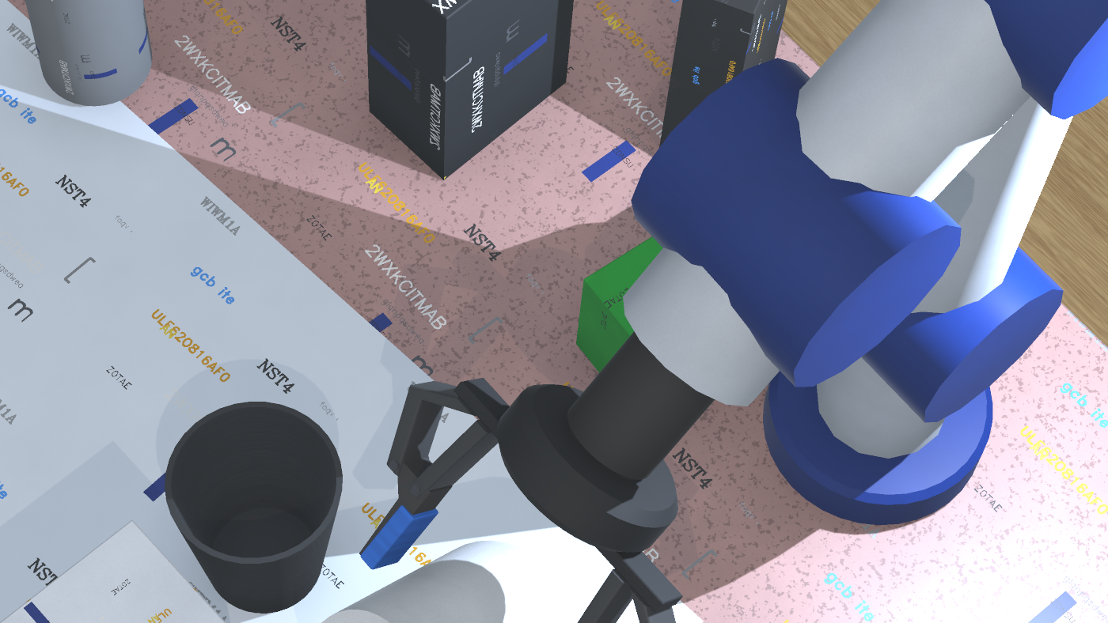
A string stretched from pixel (313, 528) to the cup at (256, 501) would measure 0.03 m.
Along the camera's viewing axis, the cup at (256, 501) is 1.35 m out.
The depth of pixel (774, 428) is 1.36 m.
